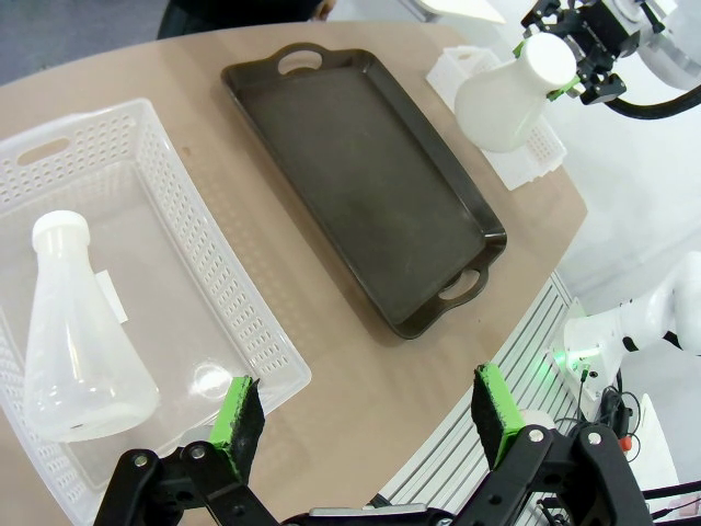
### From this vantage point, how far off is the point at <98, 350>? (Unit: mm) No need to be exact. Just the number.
215

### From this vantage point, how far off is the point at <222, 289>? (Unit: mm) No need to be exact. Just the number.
321

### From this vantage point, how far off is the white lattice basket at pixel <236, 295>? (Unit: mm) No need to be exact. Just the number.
309

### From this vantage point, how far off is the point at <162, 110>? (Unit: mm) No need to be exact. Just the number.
387

